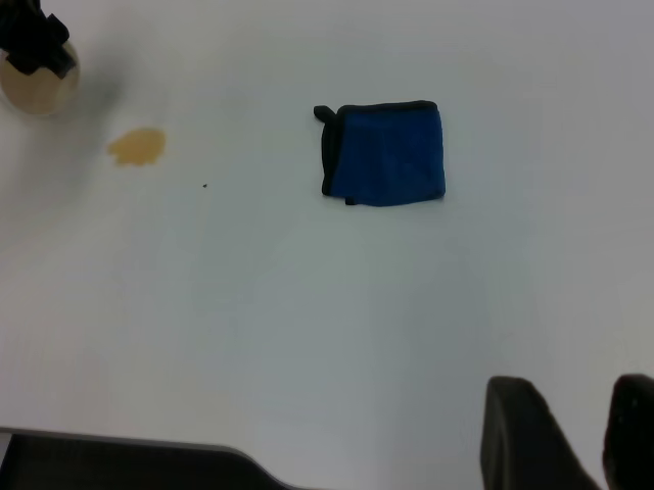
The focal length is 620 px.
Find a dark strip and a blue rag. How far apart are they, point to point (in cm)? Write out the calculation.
Dark strip: at (123, 460), depth: about 47.5 cm
Blue rag: at (387, 152), depth: about 58.8 cm
Gap across the image: about 33.0 cm
Depth gap = 58.8 - 47.5 = 11.3 cm
Distance = sqrt(gap across the image^2 + depth gap^2) = sqrt(33.0^2 + 11.3^2) = 34.9 cm
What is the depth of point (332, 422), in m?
0.478
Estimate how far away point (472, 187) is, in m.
0.578
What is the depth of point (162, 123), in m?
0.630
